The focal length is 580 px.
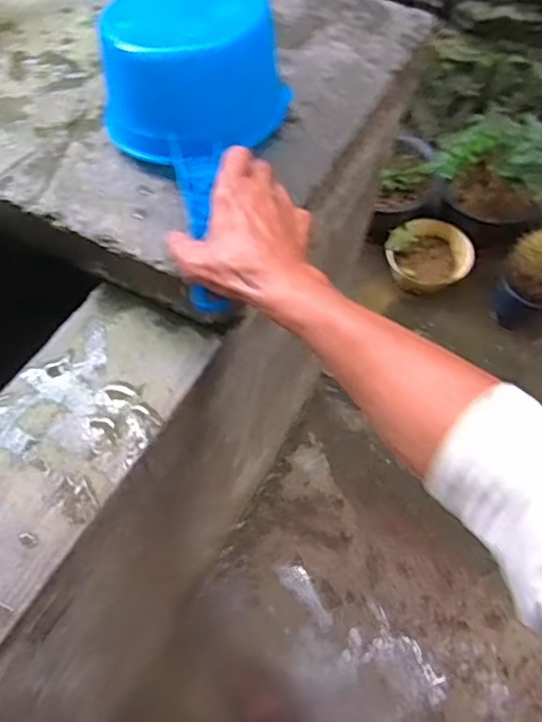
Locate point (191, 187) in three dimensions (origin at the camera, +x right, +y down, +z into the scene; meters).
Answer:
(-0.074, -0.155, 0.521)

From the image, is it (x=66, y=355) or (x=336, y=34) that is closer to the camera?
(x=66, y=355)

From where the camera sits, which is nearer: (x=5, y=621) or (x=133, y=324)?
(x=5, y=621)

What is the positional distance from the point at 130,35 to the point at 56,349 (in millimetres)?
288

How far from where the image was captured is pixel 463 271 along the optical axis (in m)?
1.76

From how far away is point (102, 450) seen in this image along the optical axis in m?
0.49

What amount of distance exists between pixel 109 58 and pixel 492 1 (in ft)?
5.01

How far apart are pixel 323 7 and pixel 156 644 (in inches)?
46.28

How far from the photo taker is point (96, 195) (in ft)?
1.79

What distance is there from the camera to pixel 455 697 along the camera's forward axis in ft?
4.04

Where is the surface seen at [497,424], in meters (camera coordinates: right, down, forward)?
(0.126, 0.037, 0.344)

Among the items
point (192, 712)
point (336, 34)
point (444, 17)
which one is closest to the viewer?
point (336, 34)

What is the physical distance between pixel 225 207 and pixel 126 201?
5.59 inches

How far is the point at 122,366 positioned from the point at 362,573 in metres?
1.03

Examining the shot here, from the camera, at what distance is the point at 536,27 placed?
66.57 inches

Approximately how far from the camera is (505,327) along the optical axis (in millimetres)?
1728

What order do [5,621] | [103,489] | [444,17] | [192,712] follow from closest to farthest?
[5,621] → [103,489] → [192,712] → [444,17]

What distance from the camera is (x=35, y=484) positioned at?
464 mm

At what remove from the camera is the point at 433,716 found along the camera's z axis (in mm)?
1210

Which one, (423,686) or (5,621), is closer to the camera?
(5,621)

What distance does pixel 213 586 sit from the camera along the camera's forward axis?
1.27 m

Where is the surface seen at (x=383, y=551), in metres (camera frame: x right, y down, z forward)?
(0.260, 0.458, 1.400)

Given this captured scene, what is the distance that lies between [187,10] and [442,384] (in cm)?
38.8
